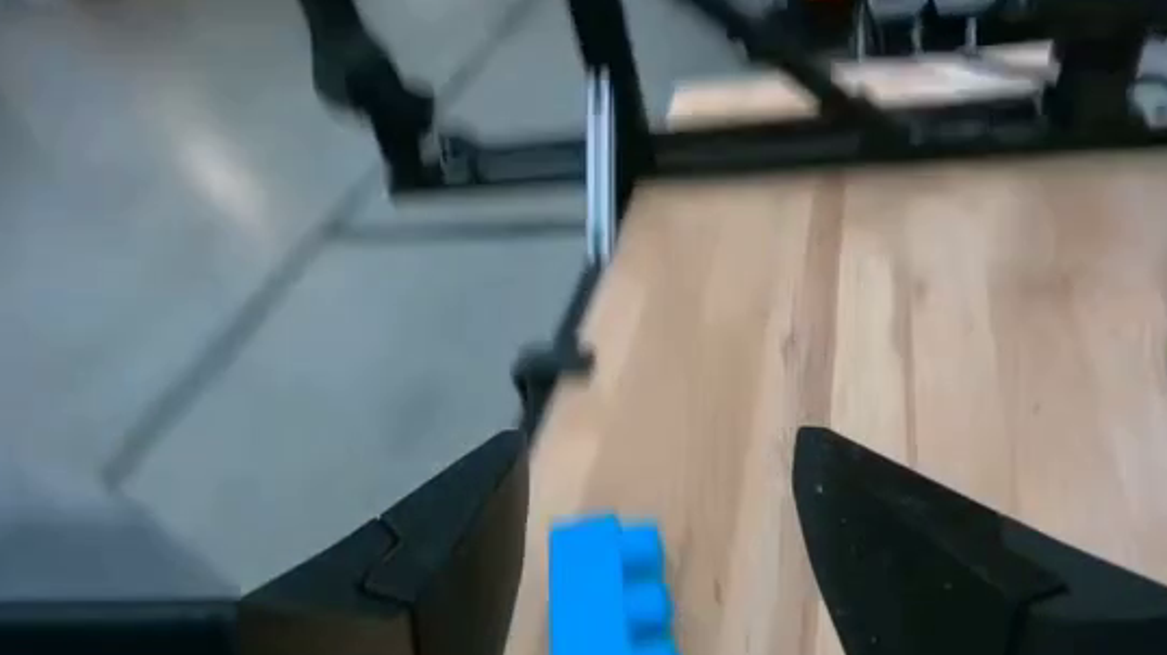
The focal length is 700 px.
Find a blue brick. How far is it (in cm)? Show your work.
Location: (614, 608)
Opposite edges: (549, 618), (671, 618)
Span in pixels = 671 − 549 = 122 px
True span ≈ 5.8 cm
Depth = focal length × true span ÷ span in pixels = 700 × 5.8 ÷ 122 = 33.3 cm
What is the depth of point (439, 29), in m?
3.893
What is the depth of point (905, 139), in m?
0.567
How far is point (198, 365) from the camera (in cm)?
215.9
